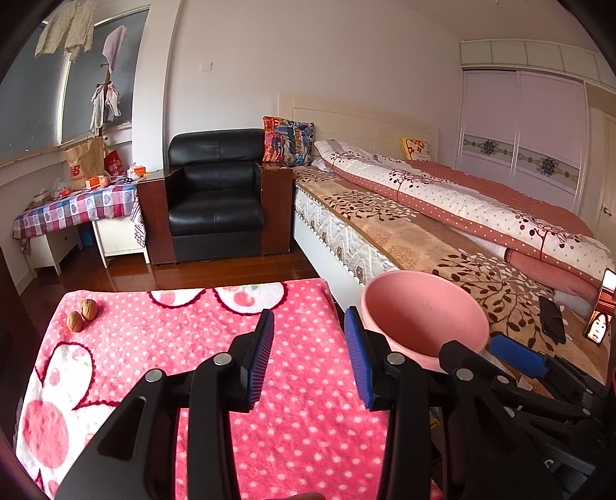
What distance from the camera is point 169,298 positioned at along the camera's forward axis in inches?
13.23

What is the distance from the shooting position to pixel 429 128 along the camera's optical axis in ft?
6.812

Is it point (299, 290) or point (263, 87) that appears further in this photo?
point (263, 87)

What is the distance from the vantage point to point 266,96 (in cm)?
160.3

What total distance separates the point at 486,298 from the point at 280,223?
118.1 cm

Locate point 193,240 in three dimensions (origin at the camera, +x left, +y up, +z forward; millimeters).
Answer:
(665, 77, 1252)

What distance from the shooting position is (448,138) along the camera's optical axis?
89.33 inches

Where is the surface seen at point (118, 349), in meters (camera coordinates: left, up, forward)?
(0.272, -0.137, 0.234)

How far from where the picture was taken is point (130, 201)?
3.435 ft

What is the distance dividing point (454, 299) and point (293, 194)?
1.173 m

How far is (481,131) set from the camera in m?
2.027

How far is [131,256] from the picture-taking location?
1.339 meters

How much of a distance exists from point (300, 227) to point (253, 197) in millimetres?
340

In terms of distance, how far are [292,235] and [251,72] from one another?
55.12 inches

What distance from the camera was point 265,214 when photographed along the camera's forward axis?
133.9 centimetres

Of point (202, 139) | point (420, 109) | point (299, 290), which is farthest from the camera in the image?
point (420, 109)

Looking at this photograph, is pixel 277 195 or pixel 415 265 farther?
pixel 277 195

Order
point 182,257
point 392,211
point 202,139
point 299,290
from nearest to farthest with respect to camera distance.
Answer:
1. point 299,290
2. point 392,211
3. point 182,257
4. point 202,139

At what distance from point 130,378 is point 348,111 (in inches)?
85.18

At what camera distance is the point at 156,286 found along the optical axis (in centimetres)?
113.0

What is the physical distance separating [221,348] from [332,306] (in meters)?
0.195

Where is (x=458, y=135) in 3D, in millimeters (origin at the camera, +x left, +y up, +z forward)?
(-1901, 1500, 2298)

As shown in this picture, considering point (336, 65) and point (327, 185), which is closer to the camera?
point (327, 185)
